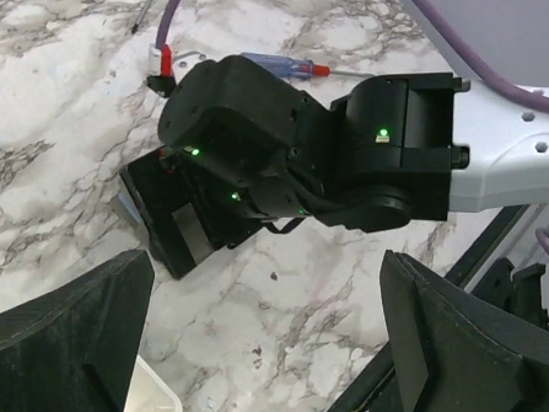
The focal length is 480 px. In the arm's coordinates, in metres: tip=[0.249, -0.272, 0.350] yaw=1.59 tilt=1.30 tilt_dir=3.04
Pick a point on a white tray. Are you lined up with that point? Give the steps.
White tray: pixel (152, 411)
Going straight down, the gripper lands at: (132, 358)
Error right in the picture ≈ 0.017 m
Error up in the picture ≈ -0.044 m
Picture right, in the arm's axes = (cos(yaw), sin(yaw)) = (cos(1.59), sin(1.59)) = (-0.019, 1.000)
Picture up, in the arm's axes = (-sin(yaw), cos(yaw)) = (-1.000, -0.019)
Move = error right × picture right + error up × picture up = 0.017 × (-0.019, 1.000) + (-0.044) × (-1.000, -0.019) = (0.044, 0.018) m
New position = tip + move = (0.249, -0.272) + (0.044, 0.018) = (0.293, -0.254) m
Length of the move = √(0.044² + 0.018²) = 0.048 m
Lined up (within 0.02 m)? 0.048 ≥ 0.02, so no
